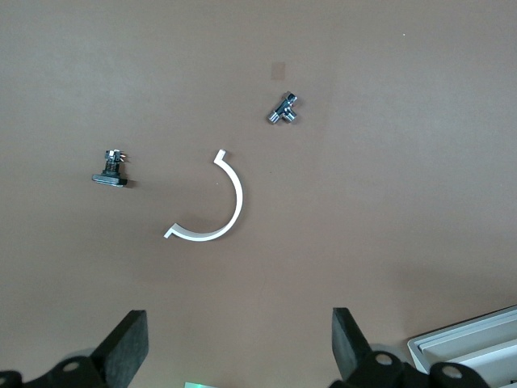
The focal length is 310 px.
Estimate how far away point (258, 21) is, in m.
0.525
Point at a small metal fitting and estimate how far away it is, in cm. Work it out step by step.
Location: (283, 112)
Edge pixels: (278, 105), (294, 118)
Apparent span = √((294 − 278)² + (118 − 105)²) = 21 px
Actual span ≈ 3.5 cm
Distance from the camera = focal length × actual span ÷ apparent span = 310 × 3.5 ÷ 21 = 51.7 cm
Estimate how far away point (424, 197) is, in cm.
56.0
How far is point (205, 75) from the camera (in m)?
0.545
